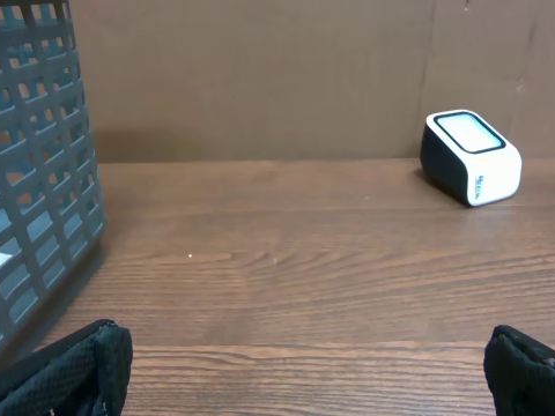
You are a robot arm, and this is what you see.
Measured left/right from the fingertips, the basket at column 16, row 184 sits 19 cm left.
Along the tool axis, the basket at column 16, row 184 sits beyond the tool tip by 16 cm.
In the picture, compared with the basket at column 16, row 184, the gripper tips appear lower.
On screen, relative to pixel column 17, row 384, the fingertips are higher.
